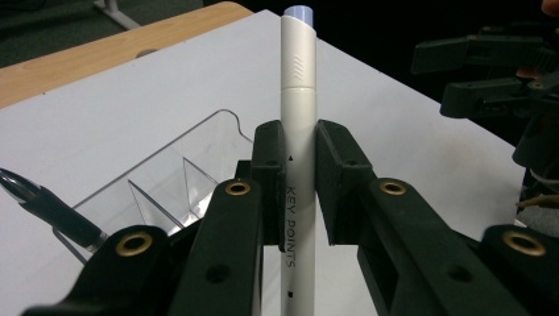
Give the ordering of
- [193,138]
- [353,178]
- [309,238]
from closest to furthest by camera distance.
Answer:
[353,178] → [309,238] → [193,138]

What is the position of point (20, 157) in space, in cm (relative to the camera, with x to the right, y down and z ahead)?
(-24.8, -0.1, 27.1)

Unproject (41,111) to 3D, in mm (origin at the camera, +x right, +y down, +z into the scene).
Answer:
(-258, -51, 308)

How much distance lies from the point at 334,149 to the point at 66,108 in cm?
34.9

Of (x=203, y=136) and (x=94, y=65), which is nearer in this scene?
(x=203, y=136)

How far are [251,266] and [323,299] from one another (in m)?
0.220

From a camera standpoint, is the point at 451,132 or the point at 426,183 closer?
the point at 426,183

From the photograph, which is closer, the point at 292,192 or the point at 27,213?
the point at 292,192

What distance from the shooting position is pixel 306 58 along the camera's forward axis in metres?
0.092

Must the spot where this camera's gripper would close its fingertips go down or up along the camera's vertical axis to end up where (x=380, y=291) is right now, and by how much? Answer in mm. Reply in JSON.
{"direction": "down", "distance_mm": 36}

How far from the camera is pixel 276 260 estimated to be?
0.255 meters

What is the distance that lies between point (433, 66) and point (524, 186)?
0.819ft

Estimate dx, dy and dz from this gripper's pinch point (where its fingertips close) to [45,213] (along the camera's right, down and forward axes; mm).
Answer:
(-112, 30, 23)

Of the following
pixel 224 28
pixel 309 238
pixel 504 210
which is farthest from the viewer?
pixel 224 28

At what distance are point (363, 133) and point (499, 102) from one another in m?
0.203

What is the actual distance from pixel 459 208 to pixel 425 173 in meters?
0.054

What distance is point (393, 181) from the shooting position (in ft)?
0.230

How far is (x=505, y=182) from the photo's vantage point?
0.359m

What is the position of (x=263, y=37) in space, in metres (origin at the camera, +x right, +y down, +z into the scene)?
(-0.028, -0.206, 0.486)

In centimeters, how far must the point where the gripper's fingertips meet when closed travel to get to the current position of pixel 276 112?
27.3

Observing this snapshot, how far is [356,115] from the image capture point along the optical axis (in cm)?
39.9

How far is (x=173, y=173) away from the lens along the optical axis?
0.204 m

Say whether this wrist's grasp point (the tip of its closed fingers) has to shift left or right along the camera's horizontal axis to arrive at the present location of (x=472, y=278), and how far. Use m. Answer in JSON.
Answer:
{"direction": "right", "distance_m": 0.025}

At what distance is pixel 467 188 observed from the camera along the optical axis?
1.130ft

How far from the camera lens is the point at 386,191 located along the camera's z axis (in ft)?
0.218

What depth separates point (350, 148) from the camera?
0.081 meters

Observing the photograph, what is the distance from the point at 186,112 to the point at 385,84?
310mm
